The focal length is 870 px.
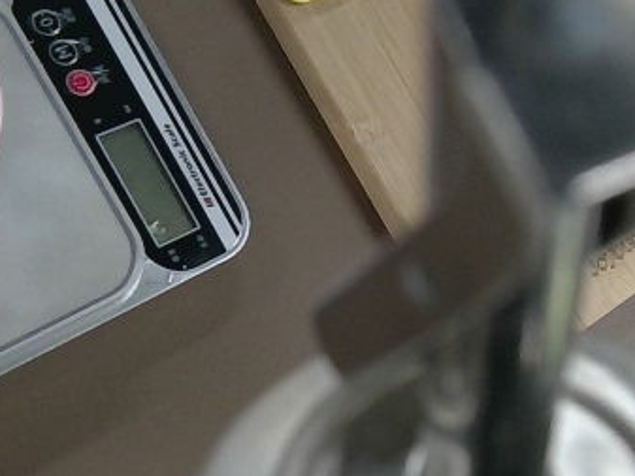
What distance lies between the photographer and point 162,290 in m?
0.371

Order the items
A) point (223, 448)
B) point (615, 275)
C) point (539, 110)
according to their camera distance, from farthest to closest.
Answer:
point (615, 275)
point (223, 448)
point (539, 110)

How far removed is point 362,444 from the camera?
0.138m

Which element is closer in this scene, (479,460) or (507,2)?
(507,2)

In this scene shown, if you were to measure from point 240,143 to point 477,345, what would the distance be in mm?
329

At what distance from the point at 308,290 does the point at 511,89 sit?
1.105ft

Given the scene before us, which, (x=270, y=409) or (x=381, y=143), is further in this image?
(x=381, y=143)

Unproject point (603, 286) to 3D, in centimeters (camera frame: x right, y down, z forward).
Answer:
(15.2, 2.6, 45.5)

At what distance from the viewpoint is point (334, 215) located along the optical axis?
16.94 inches

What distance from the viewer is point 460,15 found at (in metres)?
0.085

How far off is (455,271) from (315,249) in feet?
1.058

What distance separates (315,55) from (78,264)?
0.160 m

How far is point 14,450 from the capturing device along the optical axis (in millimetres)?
354

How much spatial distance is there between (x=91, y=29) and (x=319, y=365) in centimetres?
25.4

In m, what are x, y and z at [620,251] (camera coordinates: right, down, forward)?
(0.163, 0.007, 0.464)

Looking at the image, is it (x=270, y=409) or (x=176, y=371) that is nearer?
(x=270, y=409)

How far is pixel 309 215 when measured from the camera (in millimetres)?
426

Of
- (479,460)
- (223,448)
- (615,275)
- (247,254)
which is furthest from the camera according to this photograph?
(615,275)

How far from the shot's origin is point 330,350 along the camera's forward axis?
0.142 m

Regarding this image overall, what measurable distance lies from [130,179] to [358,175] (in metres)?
0.115

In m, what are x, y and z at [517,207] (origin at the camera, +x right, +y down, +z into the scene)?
(0.019, -0.003, 0.083)

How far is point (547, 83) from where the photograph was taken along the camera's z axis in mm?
83

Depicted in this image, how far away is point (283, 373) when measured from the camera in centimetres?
40.1
